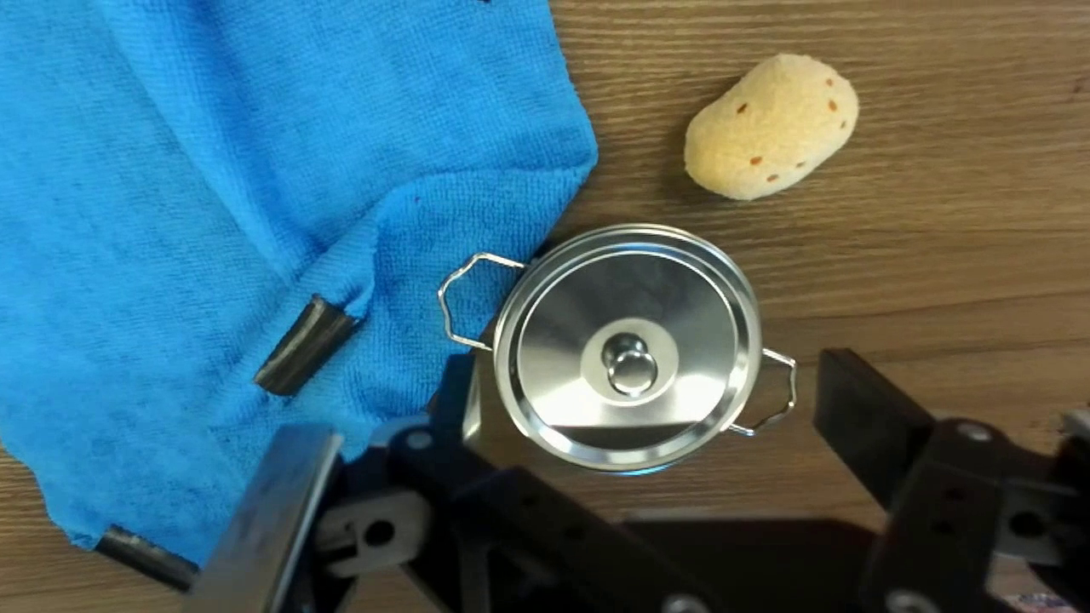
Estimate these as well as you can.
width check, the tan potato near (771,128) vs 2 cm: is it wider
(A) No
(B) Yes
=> B
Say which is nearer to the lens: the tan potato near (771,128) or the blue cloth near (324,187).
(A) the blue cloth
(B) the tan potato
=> B
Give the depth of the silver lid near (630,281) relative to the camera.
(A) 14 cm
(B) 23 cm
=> B
